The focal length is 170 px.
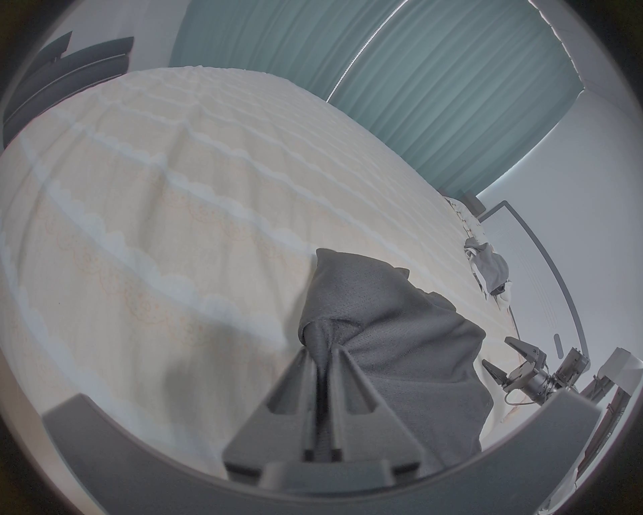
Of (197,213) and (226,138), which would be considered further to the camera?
(226,138)

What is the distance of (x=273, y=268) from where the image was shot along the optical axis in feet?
0.411

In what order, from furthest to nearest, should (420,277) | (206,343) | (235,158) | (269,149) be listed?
1. (420,277)
2. (269,149)
3. (235,158)
4. (206,343)

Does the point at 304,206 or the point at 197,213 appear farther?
the point at 304,206

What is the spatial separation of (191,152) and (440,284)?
41.2 cm

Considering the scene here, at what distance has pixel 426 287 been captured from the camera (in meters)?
0.240

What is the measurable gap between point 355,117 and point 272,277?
1.590m

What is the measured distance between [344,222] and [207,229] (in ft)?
0.480

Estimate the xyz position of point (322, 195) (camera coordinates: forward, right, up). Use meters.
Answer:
(0.211, 0.002, 0.078)

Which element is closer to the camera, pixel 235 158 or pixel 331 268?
pixel 331 268

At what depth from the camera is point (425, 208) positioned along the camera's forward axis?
52.3 centimetres

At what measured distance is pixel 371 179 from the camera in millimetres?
349

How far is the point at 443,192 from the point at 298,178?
189.9 centimetres

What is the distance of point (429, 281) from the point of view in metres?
0.256

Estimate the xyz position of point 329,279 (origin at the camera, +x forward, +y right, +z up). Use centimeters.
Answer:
(11.3, 0.6, -1.4)

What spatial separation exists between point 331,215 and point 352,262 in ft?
0.296

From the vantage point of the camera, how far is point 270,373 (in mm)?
88

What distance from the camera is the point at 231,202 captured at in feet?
0.438

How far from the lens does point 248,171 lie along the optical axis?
0.163m

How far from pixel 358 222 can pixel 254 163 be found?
147 millimetres

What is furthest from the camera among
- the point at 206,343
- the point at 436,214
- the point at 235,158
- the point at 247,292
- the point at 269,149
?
the point at 436,214

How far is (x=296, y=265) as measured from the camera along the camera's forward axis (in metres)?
0.137

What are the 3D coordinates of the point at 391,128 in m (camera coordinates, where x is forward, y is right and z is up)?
(1.176, 0.587, 1.075)
